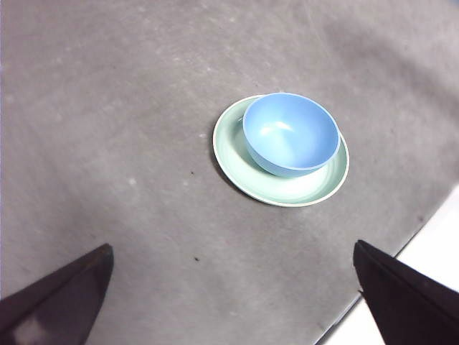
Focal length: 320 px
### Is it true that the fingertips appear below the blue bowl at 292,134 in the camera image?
yes

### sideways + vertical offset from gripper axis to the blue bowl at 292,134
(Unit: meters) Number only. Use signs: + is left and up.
(-0.087, -0.050)

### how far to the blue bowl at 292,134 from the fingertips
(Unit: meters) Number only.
0.400

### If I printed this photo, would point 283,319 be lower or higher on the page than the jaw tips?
lower

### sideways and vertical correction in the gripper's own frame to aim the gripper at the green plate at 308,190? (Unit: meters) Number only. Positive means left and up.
(-0.104, -0.114)

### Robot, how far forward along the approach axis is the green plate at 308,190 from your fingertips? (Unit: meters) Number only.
0.319

